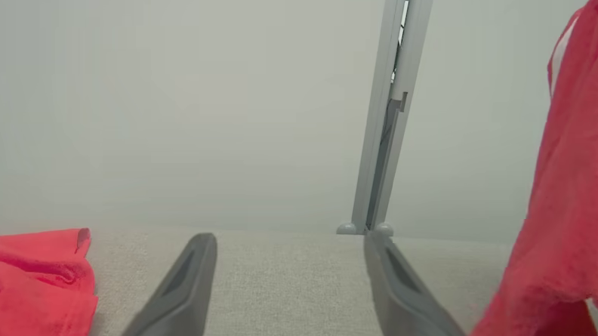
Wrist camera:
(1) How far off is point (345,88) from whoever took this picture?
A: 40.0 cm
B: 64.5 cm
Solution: B: 64.5 cm
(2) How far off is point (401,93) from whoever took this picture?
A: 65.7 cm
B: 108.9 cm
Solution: A: 65.7 cm
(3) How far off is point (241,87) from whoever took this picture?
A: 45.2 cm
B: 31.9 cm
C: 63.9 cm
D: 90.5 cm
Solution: C: 63.9 cm
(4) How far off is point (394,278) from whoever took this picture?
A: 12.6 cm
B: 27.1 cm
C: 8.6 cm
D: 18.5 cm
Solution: C: 8.6 cm
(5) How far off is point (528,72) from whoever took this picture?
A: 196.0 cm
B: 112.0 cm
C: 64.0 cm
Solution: C: 64.0 cm
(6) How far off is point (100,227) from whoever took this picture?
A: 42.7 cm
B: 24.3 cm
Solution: A: 42.7 cm
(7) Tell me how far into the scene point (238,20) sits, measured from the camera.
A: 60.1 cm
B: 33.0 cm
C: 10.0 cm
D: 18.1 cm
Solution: A: 60.1 cm
